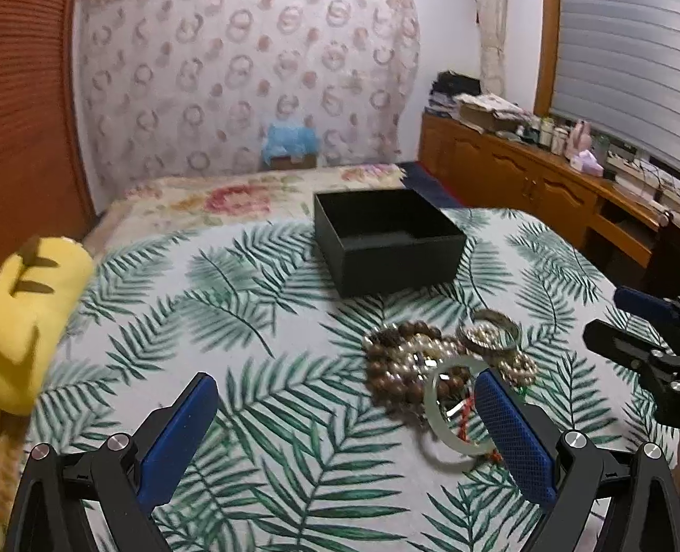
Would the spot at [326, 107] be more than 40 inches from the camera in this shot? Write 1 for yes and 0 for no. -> 1
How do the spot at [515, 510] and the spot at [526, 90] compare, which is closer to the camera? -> The spot at [515, 510]
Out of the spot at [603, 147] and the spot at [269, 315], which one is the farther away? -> The spot at [603, 147]
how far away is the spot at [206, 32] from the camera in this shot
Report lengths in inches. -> Roughly 56.4 inches
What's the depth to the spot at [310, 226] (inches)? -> Roughly 15.9 inches
